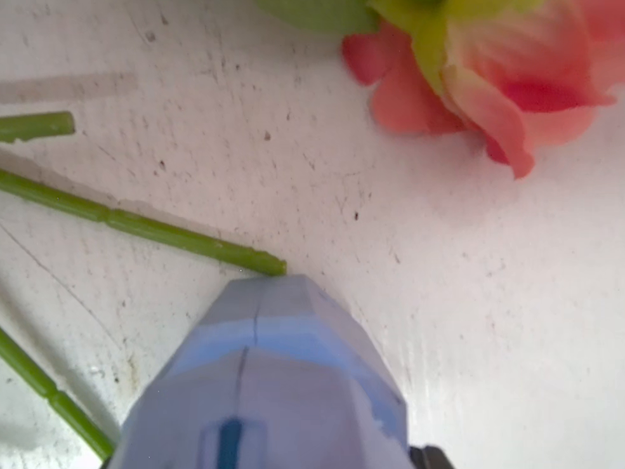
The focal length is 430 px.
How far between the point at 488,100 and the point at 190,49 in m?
0.087

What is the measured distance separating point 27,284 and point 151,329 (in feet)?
0.130

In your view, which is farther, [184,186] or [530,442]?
[530,442]

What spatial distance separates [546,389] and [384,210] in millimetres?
89

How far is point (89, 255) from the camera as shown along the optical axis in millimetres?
128

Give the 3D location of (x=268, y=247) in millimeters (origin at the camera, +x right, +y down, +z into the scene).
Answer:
(-15, 4, 140)

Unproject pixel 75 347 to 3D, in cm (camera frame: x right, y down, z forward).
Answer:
(-7.6, 3.3, 13.0)

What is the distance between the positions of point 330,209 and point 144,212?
60 millimetres

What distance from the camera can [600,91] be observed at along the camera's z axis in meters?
0.117

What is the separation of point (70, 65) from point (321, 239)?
0.302 feet

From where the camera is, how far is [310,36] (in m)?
0.136

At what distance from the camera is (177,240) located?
13.0 cm

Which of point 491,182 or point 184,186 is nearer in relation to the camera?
point 184,186

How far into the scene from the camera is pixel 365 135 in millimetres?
143

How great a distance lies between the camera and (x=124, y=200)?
0.129 meters

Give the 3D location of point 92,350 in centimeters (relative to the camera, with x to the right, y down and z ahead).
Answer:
(-7.1, 3.4, 13.1)

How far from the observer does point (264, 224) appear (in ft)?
0.454

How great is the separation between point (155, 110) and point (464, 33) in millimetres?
90

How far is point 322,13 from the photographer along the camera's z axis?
11.9 centimetres

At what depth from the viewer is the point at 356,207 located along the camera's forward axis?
0.144 m

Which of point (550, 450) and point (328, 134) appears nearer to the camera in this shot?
point (328, 134)
